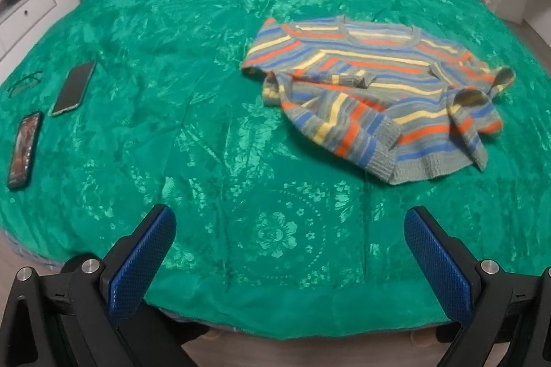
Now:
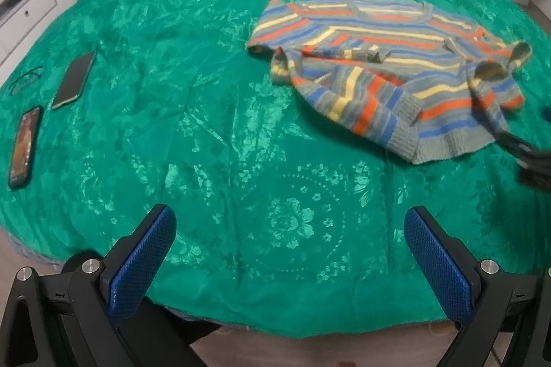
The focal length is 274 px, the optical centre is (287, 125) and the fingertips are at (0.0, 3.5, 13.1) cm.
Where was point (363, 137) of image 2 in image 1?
[345, 159]
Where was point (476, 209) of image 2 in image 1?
[450, 227]
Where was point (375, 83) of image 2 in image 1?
[358, 109]
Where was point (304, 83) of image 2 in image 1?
[292, 107]
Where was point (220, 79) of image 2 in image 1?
[215, 98]
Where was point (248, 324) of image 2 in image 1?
[235, 325]
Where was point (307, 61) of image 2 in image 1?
[297, 85]
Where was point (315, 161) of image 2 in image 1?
[300, 179]
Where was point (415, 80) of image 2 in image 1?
[397, 106]
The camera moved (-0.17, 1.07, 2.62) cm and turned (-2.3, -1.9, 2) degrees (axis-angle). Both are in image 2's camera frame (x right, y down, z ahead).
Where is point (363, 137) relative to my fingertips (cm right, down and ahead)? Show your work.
Match in image 1: (345, 159)
Lens distortion: small
Without the rotation = (345, 159) rotated by (2.3, 1.9, -2) degrees = (355, 146)
Disparity in y = 146 − 137 = 9 px, too small to triangulate
Estimated depth ≈ 25.4 cm
Right of the camera ≈ 7.3 cm
Down from the camera ≈ 1.2 cm
Offset = (right, down, depth) − fingertips = (7.3, 1.2, 25.4) − (0.0, 3.5, 13.1) = (7.3, -2.3, 12.3) cm
If I closed now, would that point be between the fingertips? no
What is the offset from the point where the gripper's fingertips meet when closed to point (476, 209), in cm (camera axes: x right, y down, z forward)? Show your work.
Match in image 1: (450, 227)
Lens distortion: too large to triangulate
Estimated depth ≈ 22.6 cm
Right of the camera ≈ 19.8 cm
Down from the camera ≈ 8.8 cm
Offset = (right, down, depth) − fingertips = (19.8, 8.8, 22.6) − (0.0, 3.5, 13.1) = (19.8, 5.3, 9.5) cm
If I closed now, would that point be between the fingertips? no
